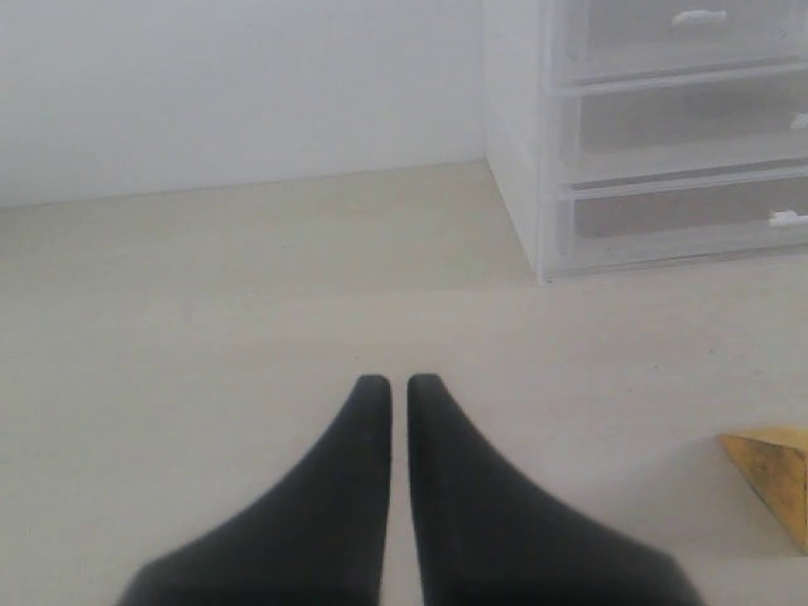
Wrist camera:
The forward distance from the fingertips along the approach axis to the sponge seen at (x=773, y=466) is 14 centimeters.
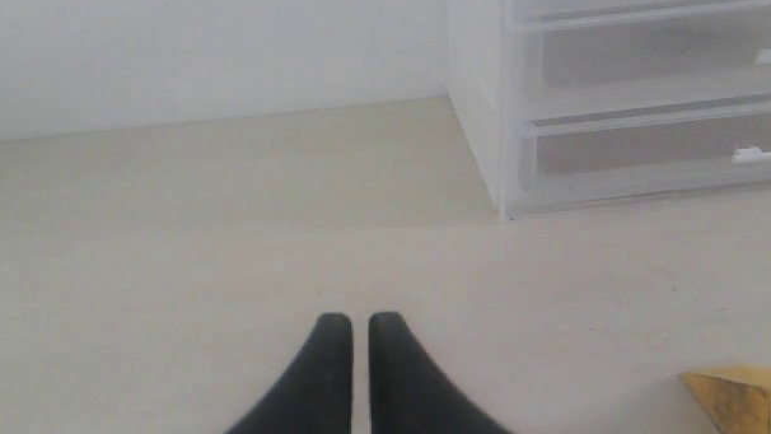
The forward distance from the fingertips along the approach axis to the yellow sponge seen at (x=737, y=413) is 14 centimeters.
